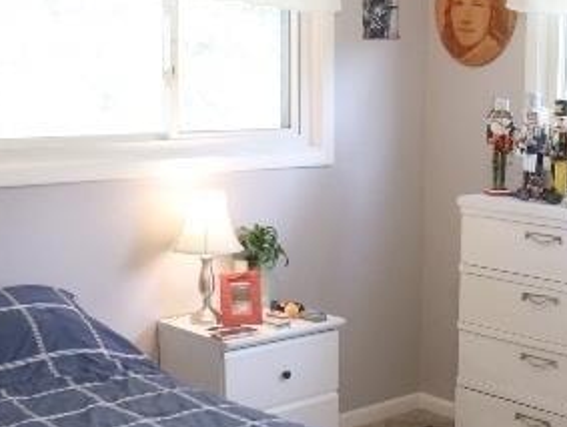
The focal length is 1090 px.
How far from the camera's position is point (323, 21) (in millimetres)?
4011

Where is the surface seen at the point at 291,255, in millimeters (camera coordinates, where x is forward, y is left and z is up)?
(4047, -31, -156)

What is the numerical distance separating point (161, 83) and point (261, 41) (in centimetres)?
46

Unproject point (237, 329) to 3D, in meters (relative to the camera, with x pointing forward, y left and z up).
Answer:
(3.51, 0.15, -0.37)

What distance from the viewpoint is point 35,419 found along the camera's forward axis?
2.75 m

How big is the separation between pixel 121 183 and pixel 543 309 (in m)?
1.41

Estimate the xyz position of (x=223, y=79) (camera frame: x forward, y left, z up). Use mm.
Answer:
(3892, 205, 467)

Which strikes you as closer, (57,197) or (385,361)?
(57,197)

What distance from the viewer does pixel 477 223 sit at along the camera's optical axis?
365 centimetres

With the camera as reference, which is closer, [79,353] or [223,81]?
[79,353]

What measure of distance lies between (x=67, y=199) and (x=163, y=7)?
727 mm

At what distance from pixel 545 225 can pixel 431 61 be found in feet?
3.70

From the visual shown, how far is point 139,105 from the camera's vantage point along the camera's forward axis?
12.1 feet

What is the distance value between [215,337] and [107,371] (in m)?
0.40

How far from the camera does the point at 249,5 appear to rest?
3733 millimetres

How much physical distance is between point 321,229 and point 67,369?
1.30 m

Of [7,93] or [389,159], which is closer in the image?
[7,93]

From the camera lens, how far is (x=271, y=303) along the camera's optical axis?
3851 mm

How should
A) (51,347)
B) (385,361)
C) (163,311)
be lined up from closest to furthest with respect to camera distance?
(51,347) < (163,311) < (385,361)

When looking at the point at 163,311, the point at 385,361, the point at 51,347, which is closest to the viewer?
the point at 51,347

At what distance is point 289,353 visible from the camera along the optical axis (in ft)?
11.5

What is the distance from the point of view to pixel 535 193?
359 cm

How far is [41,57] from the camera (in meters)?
3.46
